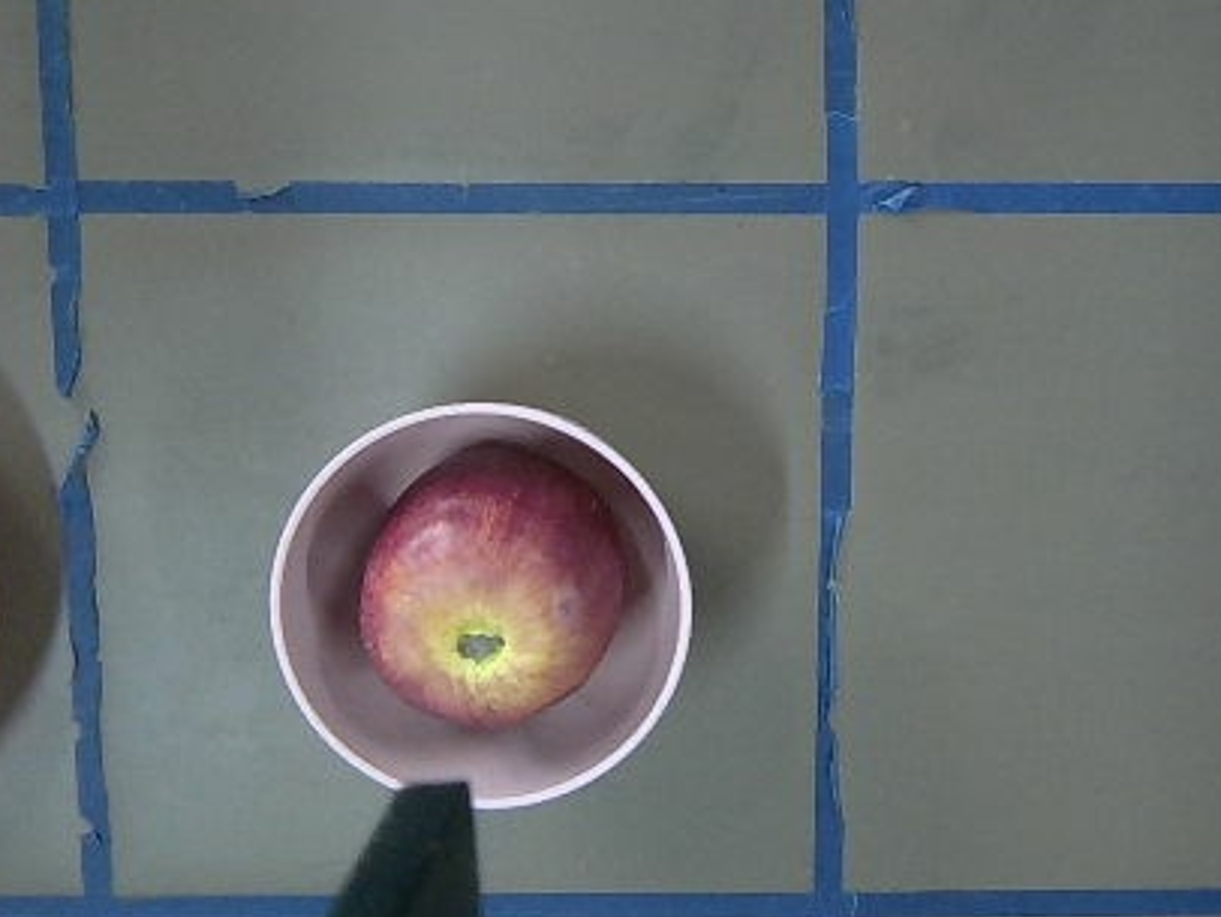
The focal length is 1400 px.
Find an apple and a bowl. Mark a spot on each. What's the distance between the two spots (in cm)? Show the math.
Apple: at (497, 572), depth ≈ 38.2 cm
Bowl: at (545, 759), depth ≈ 42.0 cm
Difference across the image ≈ 6.4 cm
Depth difference = 42.0 − 38.2 = 3.8 cm
Distance = √(difference across the image² + depth difference²) = √(6.4² + 3.8²) = 7.4 cm
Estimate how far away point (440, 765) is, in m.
0.414
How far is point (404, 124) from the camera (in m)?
0.431
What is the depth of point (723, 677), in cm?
45.8
